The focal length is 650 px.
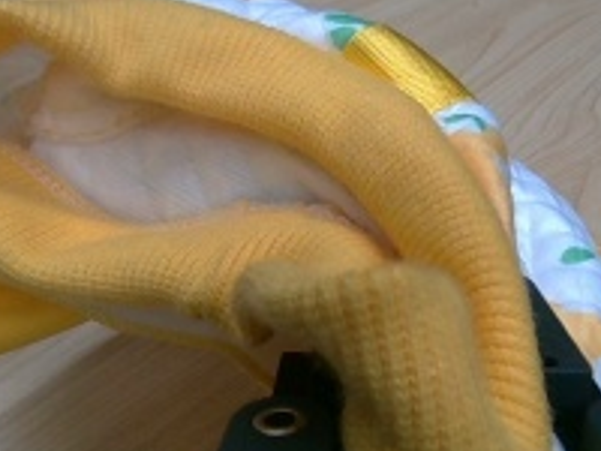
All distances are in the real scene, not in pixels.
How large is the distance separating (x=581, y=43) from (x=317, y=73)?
317 millimetres

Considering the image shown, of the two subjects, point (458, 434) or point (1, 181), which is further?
point (1, 181)

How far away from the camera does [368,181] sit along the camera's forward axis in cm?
7.8

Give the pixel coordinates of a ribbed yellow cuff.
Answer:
(175,163)

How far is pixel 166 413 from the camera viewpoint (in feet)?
0.693

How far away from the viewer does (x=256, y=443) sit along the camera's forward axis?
71 mm

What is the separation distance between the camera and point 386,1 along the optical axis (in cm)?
36.3

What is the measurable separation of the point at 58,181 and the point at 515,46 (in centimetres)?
30.2

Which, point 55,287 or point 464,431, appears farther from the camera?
point 55,287

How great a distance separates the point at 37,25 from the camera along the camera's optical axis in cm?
9.0

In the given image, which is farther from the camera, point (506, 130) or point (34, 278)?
point (506, 130)

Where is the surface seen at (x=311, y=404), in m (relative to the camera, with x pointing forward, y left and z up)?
(0.078, -0.001, -0.022)

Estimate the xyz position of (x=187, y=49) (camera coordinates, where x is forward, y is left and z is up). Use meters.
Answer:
(0.087, 0.014, 0.022)

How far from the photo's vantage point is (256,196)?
3.53 inches

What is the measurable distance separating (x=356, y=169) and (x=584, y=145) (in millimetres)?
257

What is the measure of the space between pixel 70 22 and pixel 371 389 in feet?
0.201

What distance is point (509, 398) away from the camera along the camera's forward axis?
0.067m

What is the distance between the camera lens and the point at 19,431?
20.6cm
